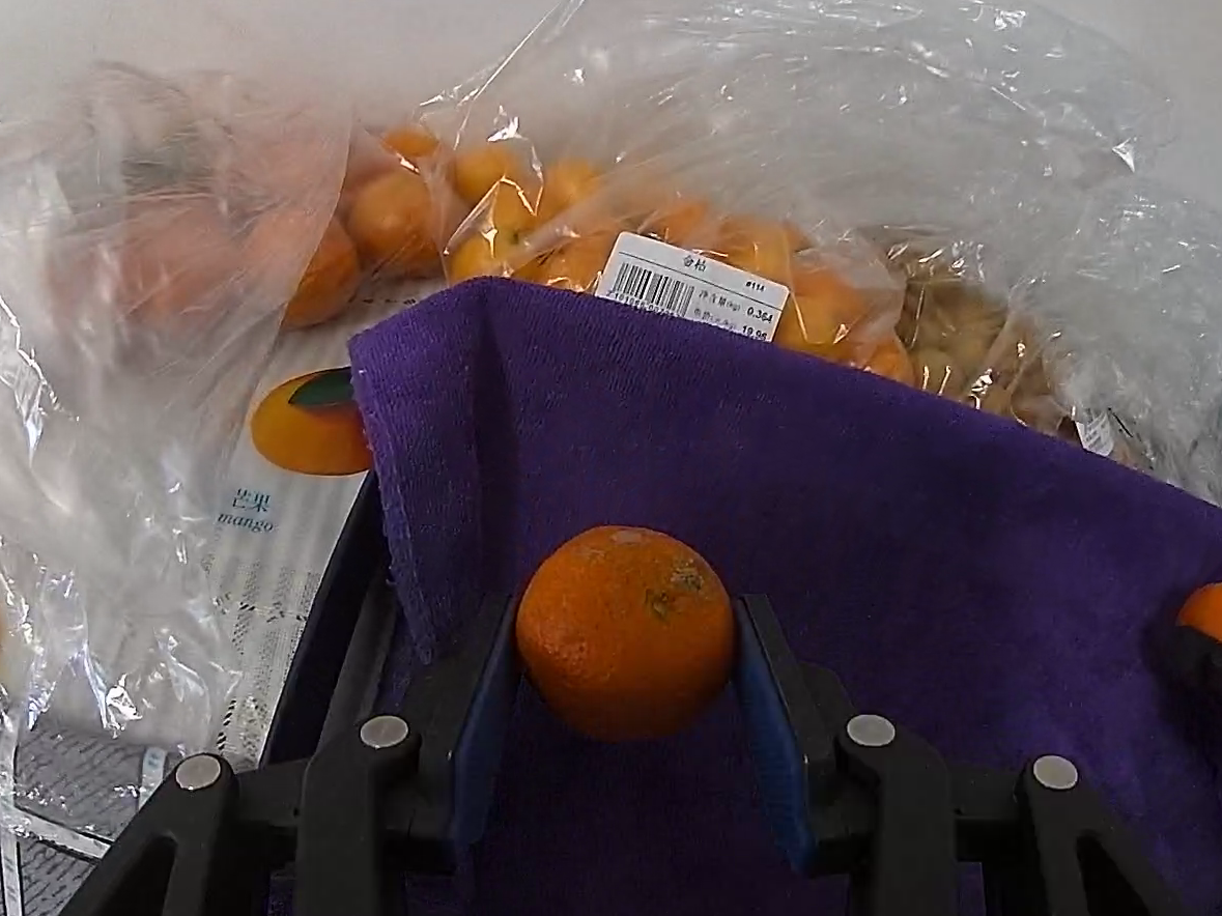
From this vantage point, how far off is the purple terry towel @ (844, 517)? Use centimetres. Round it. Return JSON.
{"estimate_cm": 18}

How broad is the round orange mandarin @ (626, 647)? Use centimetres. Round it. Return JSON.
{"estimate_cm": 4}

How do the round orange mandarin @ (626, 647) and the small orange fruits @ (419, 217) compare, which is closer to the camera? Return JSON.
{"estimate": "round orange mandarin"}

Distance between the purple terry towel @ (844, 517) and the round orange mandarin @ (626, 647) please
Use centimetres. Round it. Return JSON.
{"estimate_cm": 10}

